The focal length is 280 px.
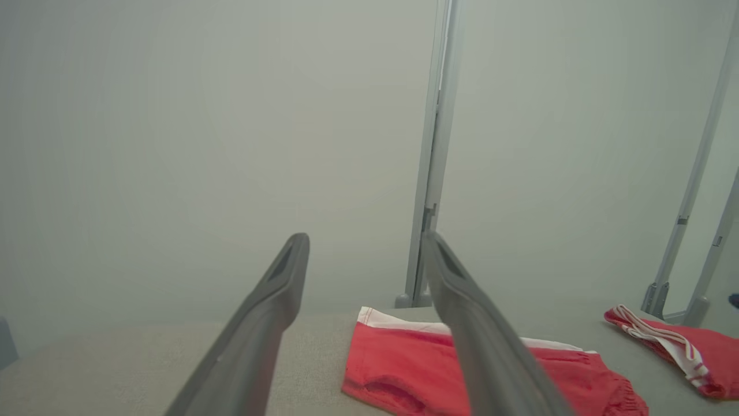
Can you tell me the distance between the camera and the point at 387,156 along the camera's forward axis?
0.679m

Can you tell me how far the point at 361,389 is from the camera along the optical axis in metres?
0.286

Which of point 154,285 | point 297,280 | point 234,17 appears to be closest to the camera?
point 297,280

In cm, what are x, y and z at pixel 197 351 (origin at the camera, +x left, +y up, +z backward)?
(21.0, -18.5, -34.6)

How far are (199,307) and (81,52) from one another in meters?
0.540

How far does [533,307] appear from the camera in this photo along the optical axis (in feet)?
1.705

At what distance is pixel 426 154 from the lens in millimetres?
709

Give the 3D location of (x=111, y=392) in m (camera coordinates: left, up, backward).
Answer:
(0.262, -0.195, -0.276)

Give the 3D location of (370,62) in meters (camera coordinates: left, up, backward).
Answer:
(-0.008, 0.306, -0.621)

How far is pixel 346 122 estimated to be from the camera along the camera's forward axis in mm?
634

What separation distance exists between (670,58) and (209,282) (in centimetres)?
140.1

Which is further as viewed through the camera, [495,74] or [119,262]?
[495,74]

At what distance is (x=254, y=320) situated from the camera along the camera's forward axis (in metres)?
0.067

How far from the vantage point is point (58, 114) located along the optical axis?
0.478 m

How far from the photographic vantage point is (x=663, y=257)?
934 mm

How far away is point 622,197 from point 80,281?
1415mm

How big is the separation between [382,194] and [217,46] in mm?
455

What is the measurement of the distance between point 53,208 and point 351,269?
60.9cm

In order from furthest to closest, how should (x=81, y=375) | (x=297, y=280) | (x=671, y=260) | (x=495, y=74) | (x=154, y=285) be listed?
(x=671, y=260) > (x=495, y=74) > (x=154, y=285) > (x=81, y=375) > (x=297, y=280)

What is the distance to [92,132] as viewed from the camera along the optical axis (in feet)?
1.642

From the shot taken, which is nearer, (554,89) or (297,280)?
(297,280)

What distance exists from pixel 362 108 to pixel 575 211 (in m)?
0.701
